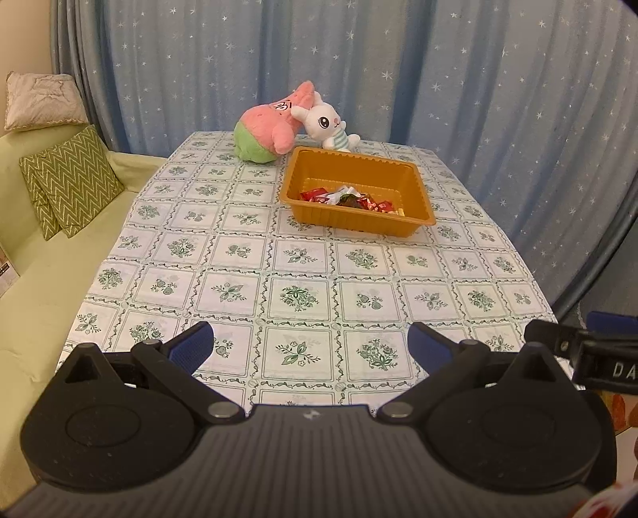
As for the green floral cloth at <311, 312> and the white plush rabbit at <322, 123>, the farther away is the white plush rabbit.
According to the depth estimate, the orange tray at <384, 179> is 63 cm from the camera.
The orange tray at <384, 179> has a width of 27 cm.
